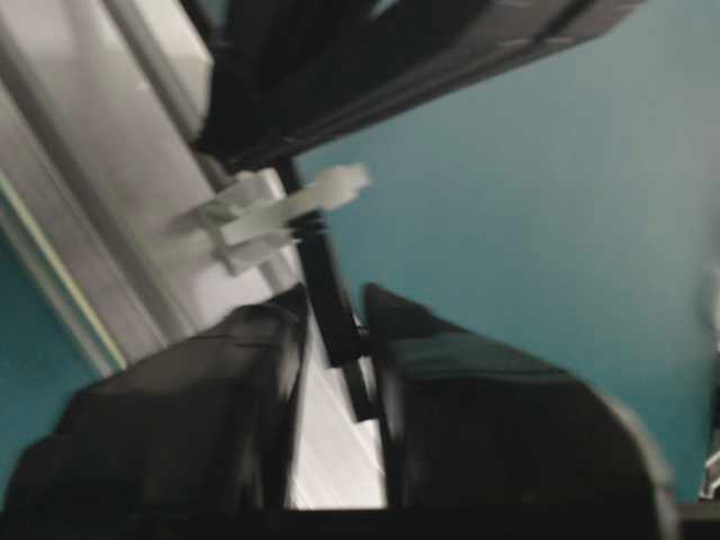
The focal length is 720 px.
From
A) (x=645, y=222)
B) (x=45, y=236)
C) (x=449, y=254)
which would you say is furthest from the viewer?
(x=645, y=222)

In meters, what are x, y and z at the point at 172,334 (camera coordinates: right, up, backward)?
(-0.041, -0.016, -0.167)

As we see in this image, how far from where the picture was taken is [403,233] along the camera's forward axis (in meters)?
0.243

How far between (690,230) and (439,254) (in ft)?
0.524

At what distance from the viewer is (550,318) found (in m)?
0.278

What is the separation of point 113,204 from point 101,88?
0.027 meters

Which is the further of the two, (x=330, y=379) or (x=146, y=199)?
(x=330, y=379)

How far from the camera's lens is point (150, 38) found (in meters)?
0.172

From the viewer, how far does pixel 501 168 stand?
27.4 centimetres

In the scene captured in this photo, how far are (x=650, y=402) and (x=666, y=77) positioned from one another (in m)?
0.157

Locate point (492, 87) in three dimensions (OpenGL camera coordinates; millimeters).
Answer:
(56, 69, -276)

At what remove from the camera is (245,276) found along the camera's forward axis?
179 millimetres

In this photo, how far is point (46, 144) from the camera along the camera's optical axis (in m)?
0.156

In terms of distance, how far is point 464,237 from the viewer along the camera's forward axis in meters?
0.258

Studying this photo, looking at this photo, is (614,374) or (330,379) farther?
(614,374)

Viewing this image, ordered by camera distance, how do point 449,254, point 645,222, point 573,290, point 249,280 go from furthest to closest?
point 645,222, point 573,290, point 449,254, point 249,280

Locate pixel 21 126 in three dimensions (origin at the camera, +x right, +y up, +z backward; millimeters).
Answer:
(-70, 30, -154)

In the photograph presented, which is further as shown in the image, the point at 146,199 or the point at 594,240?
the point at 594,240

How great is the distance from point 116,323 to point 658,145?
10.75 inches

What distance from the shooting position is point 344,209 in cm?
23.1

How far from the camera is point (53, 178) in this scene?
156mm

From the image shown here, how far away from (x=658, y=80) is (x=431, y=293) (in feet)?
0.597

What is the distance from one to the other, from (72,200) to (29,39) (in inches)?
1.44
